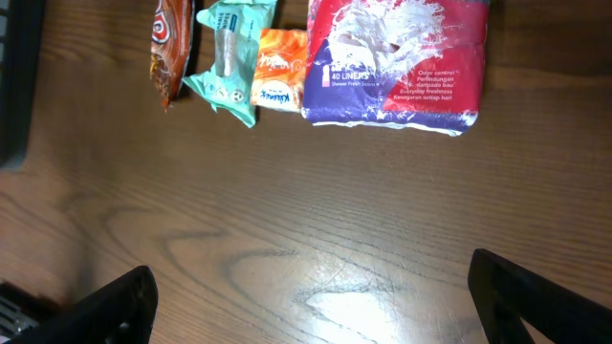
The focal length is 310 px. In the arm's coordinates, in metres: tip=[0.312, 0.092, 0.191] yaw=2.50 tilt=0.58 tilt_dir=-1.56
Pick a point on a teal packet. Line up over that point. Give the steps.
Teal packet: at (239, 18)
Spot straight below the gripper: (386, 213)
Error right in the image ≈ -0.128 m
Error up in the image ≈ 0.181 m
Image right, in the arm's axes = (cos(yaw), sin(yaw)) = (cos(2.50), sin(2.50)) = (-0.801, 0.598)
Image up, in the arm's axes = (-sin(yaw), cos(yaw)) = (-0.598, -0.801)
Move = error right * image right + error up * image up = -0.128 * (-0.801, 0.598) + 0.181 * (-0.598, -0.801) = (-0.006, -0.222) m
Target = tip + move = (0.312, 0.092) + (-0.006, -0.222) = (0.306, -0.130) m
Length of the move = sqrt((-0.006)^2 + (-0.222)^2) = 0.222 m
Lined up to begin with (within 0.02 m)? 0.222 >= 0.02, so no
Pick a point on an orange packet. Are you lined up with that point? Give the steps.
Orange packet: at (277, 91)
Spot straight below the gripper: (386, 213)
Error right in the image ≈ -0.089 m
Error up in the image ≈ 0.109 m
Image right, in the arm's axes = (cos(yaw), sin(yaw)) = (cos(2.50), sin(2.50)) = (-0.801, 0.598)
Image up, in the arm's axes = (-sin(yaw), cos(yaw)) = (-0.598, -0.801)
Move = error right * image right + error up * image up = -0.089 * (-0.801, 0.598) + 0.109 * (-0.598, -0.801) = (0.006, -0.141) m
Target = tip + move = (0.312, 0.092) + (0.006, -0.141) = (0.318, -0.049) m
Length of the move = sqrt(0.006^2 + (-0.141)^2) = 0.141 m
Lined up (within 0.02 m)? 0.141 >= 0.02, so no
